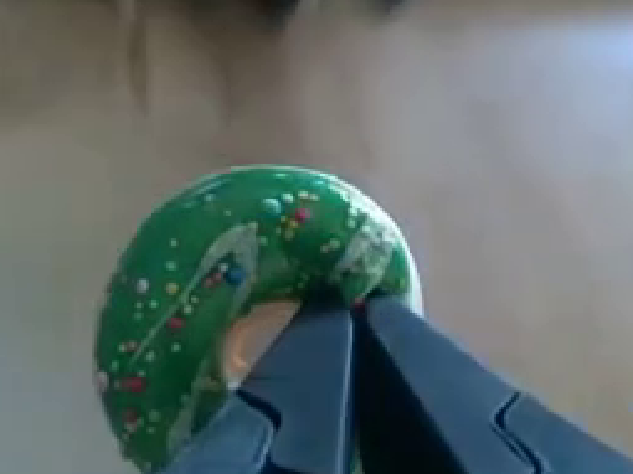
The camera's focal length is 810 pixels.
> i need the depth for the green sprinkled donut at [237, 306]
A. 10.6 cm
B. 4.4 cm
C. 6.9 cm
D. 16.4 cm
A
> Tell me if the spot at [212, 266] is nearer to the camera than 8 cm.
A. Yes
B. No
B
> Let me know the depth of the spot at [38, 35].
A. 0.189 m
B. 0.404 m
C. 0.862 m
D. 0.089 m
B
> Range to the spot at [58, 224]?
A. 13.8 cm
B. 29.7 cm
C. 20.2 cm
B
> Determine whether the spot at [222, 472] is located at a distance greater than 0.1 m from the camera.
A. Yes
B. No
B
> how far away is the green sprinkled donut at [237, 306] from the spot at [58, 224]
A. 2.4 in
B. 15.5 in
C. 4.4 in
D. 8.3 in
D
